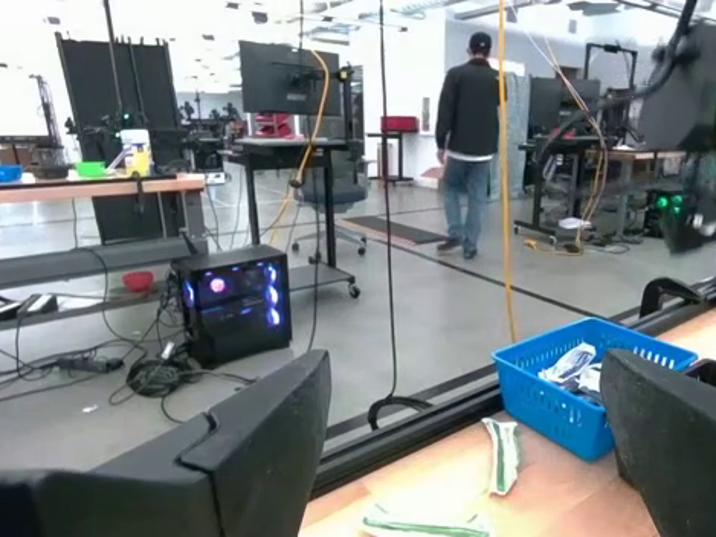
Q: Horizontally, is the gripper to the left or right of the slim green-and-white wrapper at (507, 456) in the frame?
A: left
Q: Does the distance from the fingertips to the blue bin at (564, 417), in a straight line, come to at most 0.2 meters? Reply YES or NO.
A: NO
